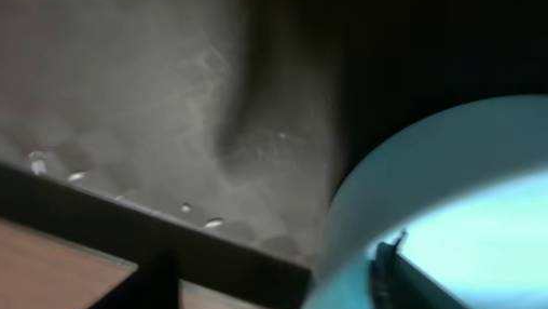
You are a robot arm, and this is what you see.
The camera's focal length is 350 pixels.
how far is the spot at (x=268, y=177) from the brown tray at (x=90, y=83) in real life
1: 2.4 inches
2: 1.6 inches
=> 1
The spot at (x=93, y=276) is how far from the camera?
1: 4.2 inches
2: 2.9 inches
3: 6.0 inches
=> 3
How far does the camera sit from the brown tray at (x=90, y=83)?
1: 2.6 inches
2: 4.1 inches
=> 2
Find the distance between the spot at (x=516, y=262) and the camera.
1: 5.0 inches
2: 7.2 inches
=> 1
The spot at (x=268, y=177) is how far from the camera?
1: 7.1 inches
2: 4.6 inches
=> 2
